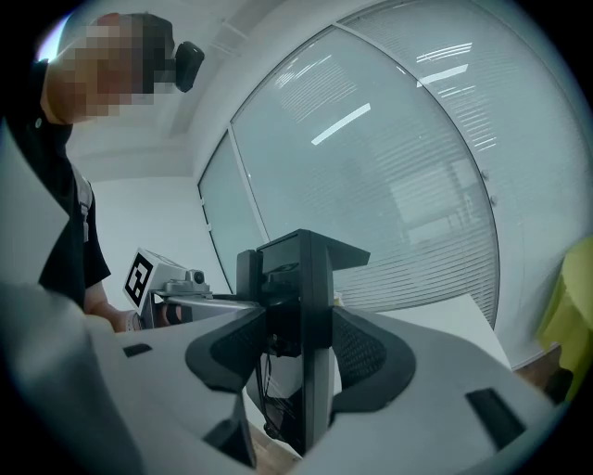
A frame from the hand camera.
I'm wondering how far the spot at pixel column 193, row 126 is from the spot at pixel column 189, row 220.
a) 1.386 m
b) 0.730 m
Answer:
a
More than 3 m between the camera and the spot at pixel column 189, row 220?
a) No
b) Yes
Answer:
a
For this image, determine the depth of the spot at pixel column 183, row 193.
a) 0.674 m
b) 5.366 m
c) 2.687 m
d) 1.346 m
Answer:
d
